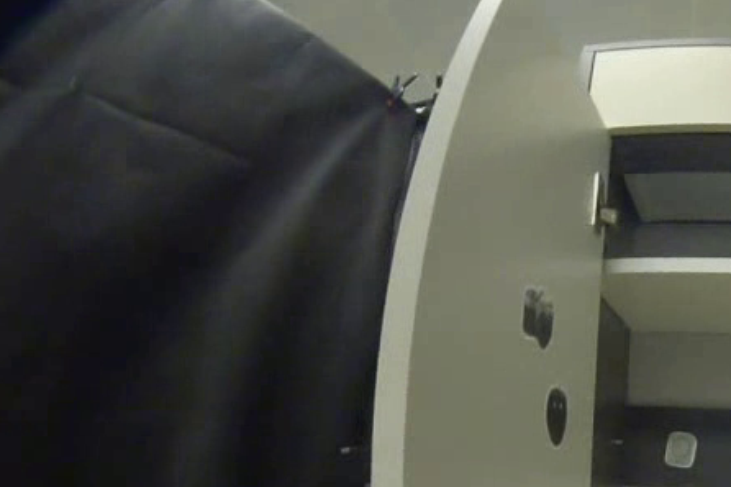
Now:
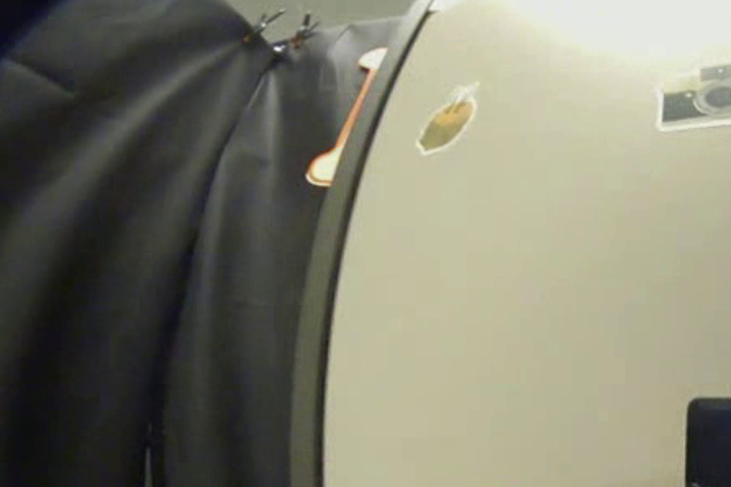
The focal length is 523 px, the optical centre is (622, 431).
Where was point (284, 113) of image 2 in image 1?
hidden
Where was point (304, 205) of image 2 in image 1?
hidden
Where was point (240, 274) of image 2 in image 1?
hidden
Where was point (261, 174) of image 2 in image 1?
hidden
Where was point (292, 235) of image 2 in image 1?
hidden
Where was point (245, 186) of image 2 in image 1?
hidden
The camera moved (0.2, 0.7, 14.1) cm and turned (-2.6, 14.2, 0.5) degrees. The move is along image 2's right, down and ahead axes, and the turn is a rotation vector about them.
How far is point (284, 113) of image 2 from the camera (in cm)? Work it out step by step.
Match in image 1: hidden, so can't triangulate
Depth by eye ≈ 53.7 cm
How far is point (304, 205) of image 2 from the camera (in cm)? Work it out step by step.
Match in image 1: hidden, so can't triangulate
Depth by eye ≈ 54.0 cm
